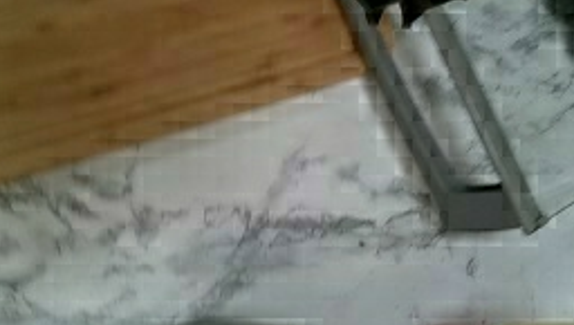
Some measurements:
the point at column 436, row 99 distance from lens ... 51 cm
the point at column 97, row 240 distance from lens ... 42 cm
the point at column 261, row 124 distance from lens ... 47 cm
the point at column 274, row 227 distance from lens ... 46 cm
